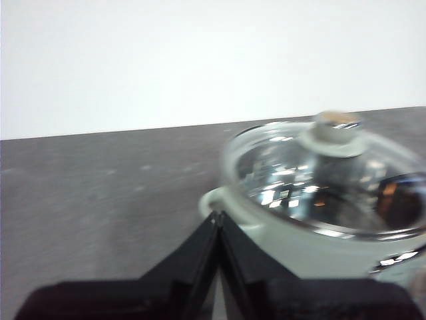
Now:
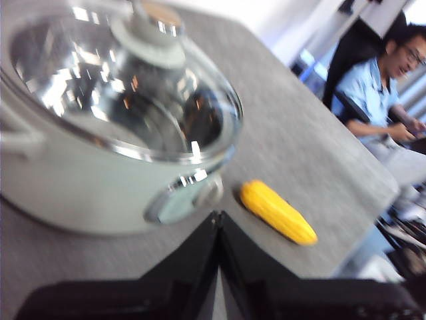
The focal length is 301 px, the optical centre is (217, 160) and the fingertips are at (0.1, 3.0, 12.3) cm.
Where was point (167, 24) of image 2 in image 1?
[348, 124]
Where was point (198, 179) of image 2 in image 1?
[405, 257]
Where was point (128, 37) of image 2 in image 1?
[312, 143]
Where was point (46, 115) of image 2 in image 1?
[263, 210]
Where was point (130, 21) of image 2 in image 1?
[314, 130]
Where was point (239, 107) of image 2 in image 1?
out of view
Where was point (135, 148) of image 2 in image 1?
[334, 227]
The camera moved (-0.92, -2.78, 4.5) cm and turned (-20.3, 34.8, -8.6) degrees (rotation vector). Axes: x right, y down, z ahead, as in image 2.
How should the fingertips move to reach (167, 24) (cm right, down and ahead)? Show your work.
In image 1: (348, 124)
Lens distortion: small
Without the rotation = (348, 124) rotated by (20.3, -34.8, 8.6) degrees = (172, 18)
Shift in y = 18 - 24 = -6 px, too small to triangulate
Depth ≈ 24.6 cm
Right of the camera = (x - centre x) · depth / focal length = (167 - 217) · 24.6 / 301 = -4.1 cm
Down from the camera = (y - centre y) · depth / focal length = (24 - 160) · 24.6 / 301 = -11.1 cm
From the fingertips = (right, down, depth) - fingertips = (-4.1, -11.1, 24.6) - (0.1, 3.0, 12.3) = (-4.2, -14.1, 12.3) cm
Would the fingertips close on that exact spot? no
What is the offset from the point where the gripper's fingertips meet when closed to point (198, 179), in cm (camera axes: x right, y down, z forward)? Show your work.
In image 1: (405, 257)
Lens distortion: small
Without the rotation = (405, 257) rotated by (20.3, -34.8, 8.6) degrees = (192, 148)
Shift in y = 148 - 179 = -31 px
Pixels from centre = 148 - 160 = -12 px
Depth = (focal length · move down - pixels from centre · move ahead) / shift = (301 · (-2.78) - (-12) · 4.5) / (-31) = (-836.78 - (-54)) / (-31) = -782.78 / (-31) = 25.3 cm
Right of the camera = (x - centre x) · depth / focal length = (198 - 217) · 25.3 / 301 = -1.6 cm
Down from the camera = (y - centre y) · depth / focal length = (179 - 160) · 25.3 / 301 = 1.6 cm
From the fingertips = (right, down, depth) - fingertips = (-1.6, 1.6, 25.3) - (0.1, 3.0, 12.3) = (-1.7, -1.4, 13.0) cm
Would the fingertips close on that exact spot? no
